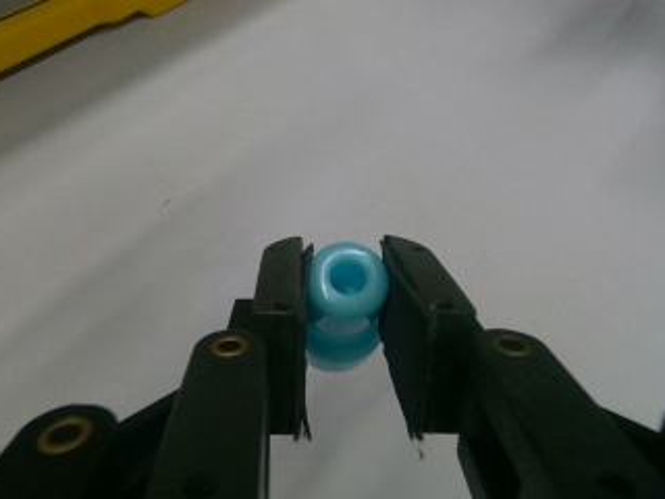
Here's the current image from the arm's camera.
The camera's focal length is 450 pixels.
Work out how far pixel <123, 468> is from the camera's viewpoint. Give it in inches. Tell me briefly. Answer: Maybe 2.3 in.
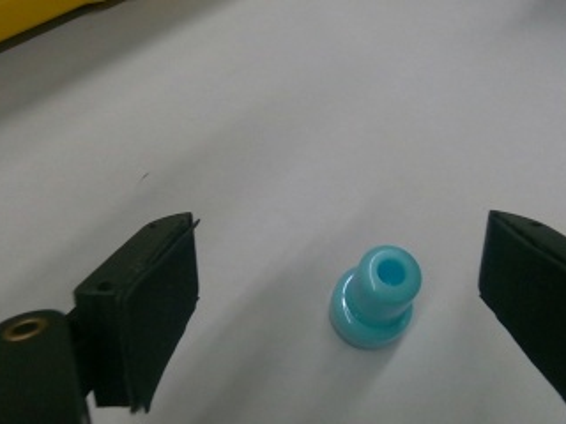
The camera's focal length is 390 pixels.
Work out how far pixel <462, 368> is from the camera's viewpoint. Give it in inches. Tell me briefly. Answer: Maybe 4.9 in.
